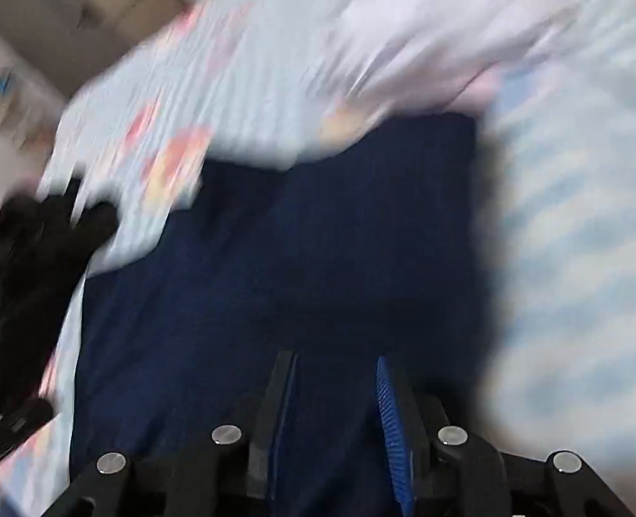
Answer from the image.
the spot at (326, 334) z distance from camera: 17.7 centimetres
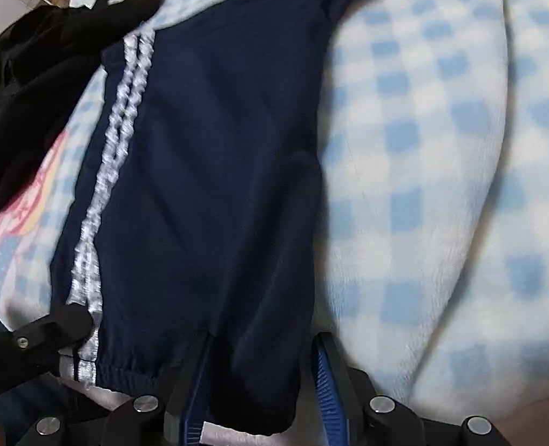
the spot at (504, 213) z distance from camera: 8.6 centimetres
